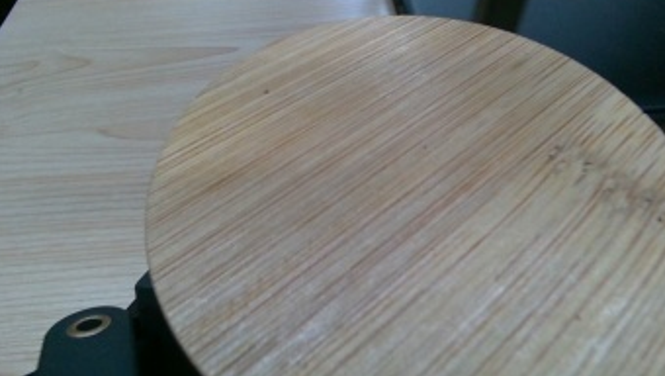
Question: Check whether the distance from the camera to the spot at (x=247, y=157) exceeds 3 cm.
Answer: Yep.

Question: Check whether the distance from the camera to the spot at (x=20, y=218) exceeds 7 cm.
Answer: Yep.

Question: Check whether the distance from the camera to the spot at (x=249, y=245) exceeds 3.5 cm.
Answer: Yep.

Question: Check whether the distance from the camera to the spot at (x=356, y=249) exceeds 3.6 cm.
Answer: Yep.

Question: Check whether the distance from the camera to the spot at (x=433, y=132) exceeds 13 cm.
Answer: Nope.

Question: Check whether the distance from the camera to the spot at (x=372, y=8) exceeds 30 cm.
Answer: Nope.

